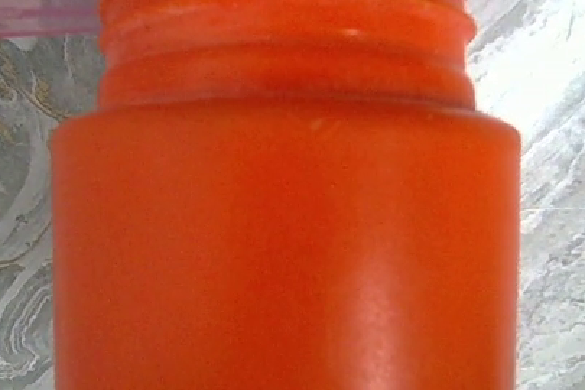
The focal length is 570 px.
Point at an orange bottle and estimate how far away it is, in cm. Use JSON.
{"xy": [283, 309], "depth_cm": 5.1}
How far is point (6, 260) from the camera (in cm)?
14.1
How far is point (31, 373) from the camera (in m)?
0.159
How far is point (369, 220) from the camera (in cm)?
5.1
